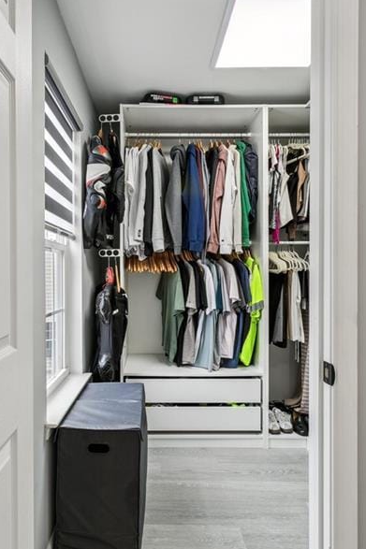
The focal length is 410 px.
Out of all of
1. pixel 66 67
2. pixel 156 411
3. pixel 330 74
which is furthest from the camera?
pixel 156 411

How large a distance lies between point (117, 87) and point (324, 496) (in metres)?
2.69

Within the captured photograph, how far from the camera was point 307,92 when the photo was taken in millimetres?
3019

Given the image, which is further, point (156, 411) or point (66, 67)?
point (156, 411)

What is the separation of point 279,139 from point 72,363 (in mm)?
2422

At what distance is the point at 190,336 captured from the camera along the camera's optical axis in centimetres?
306

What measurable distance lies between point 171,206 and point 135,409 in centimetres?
145

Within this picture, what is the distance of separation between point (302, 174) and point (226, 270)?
908 millimetres

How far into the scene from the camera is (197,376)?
2.96 metres

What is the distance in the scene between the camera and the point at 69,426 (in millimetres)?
1752

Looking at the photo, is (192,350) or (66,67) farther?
(192,350)

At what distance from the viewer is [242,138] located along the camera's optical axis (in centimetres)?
333

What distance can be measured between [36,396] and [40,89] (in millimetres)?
1189

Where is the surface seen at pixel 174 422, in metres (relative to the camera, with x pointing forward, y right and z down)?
(2.92, -0.06, 1.05)

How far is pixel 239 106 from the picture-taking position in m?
2.94

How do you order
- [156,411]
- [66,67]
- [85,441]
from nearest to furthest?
[85,441]
[66,67]
[156,411]

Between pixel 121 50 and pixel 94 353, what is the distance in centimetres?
188

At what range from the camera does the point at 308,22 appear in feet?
6.91

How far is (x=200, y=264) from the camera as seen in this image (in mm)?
3072

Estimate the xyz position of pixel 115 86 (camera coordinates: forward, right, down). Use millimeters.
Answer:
(2820, -461, -1280)

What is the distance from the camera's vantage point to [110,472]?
1.70 meters

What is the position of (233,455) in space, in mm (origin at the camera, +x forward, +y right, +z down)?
(2823, 340, 1227)
